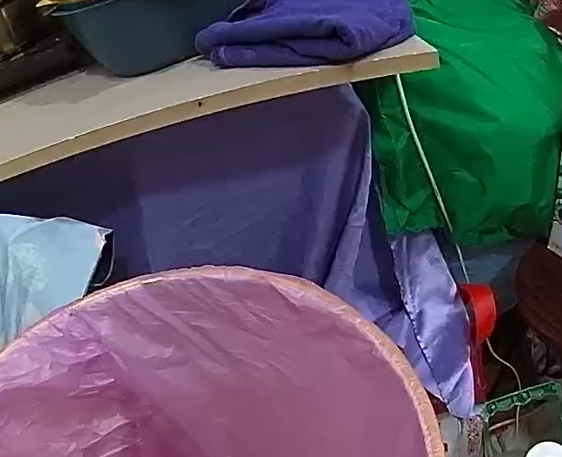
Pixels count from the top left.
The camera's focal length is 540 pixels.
Comparing the point at (198, 38) with the point at (420, 84), the object at greater depth is the point at (420, 84).
The picture puts the point at (342, 268) at a depth of 66.8 cm.
distance from the point at (13, 377) to the point at (110, 73) is roughly 40.8 cm
Of the point at (110, 73) and the point at (13, 377), nearest the camera position is the point at (13, 377).
Looking through the camera, the point at (497, 26) is about 66.8 cm away.
